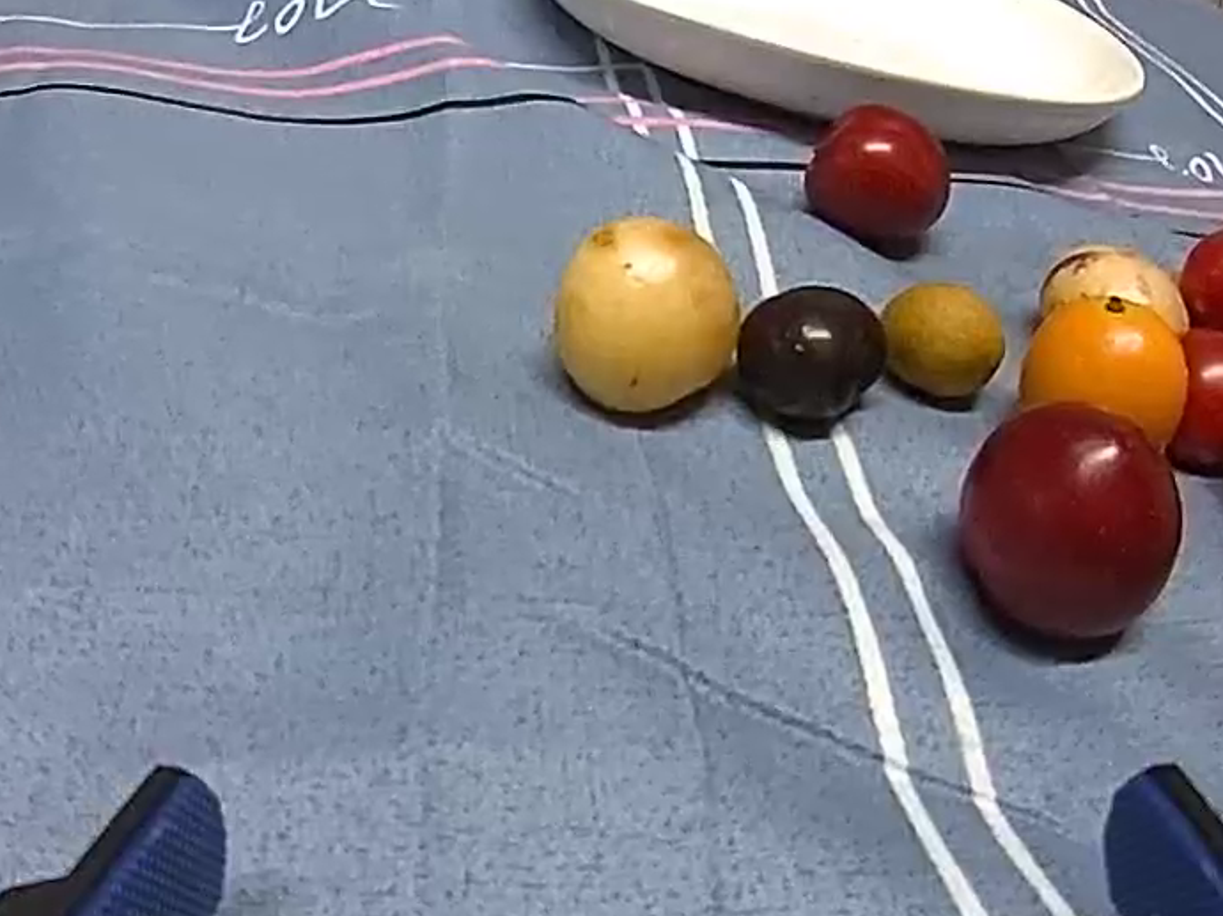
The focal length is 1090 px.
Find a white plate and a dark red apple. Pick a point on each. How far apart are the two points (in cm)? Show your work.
White plate: pixel (803, 13), depth ≈ 43.8 cm
Dark red apple: pixel (1069, 509), depth ≈ 16.8 cm
Offset in the image plane ≈ 20.0 cm
Depth offset = 43.8 - 16.8 = 27.0 cm
Straight-line distance = √(offset in the image plane² + depth offset²) = √(20.0² + 27.0²) = 33.6 cm
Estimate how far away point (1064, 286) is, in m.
0.258
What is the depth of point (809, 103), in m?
0.324
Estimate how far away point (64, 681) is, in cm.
14.0
